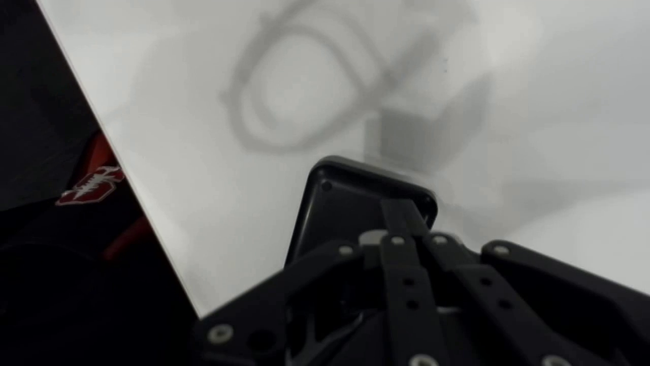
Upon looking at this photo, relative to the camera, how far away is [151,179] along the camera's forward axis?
266 mm

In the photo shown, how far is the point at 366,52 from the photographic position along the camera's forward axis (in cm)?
22.0

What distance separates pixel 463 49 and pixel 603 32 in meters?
0.074

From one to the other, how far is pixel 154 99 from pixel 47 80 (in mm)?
1009

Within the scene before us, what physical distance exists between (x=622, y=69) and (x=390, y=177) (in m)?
0.143

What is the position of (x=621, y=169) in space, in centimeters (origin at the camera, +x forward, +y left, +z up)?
(23.0, -18.1, 0.9)

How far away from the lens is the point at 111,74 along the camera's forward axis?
243 millimetres

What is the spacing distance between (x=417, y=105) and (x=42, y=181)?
125.0 centimetres

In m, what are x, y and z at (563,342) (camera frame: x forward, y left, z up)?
(0.075, -0.047, -0.032)

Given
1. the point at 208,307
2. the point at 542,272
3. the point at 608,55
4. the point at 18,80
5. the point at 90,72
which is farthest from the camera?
the point at 18,80

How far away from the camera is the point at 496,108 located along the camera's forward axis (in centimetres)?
22.2

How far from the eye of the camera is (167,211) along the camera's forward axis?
274mm

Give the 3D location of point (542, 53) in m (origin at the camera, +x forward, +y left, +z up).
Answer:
(0.210, -0.121, 0.074)

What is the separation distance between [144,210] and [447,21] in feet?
0.788

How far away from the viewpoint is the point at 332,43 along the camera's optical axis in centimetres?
22.0

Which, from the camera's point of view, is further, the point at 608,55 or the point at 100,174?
the point at 100,174

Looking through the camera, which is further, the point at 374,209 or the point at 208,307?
the point at 208,307

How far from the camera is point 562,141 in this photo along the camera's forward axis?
0.747ft

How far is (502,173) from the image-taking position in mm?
237

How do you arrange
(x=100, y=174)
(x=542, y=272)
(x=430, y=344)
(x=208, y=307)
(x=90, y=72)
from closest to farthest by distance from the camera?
(x=430, y=344) → (x=542, y=272) → (x=90, y=72) → (x=208, y=307) → (x=100, y=174)

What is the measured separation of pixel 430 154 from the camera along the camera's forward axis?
0.775 ft

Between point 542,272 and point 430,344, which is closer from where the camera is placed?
point 430,344

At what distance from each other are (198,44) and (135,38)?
40mm
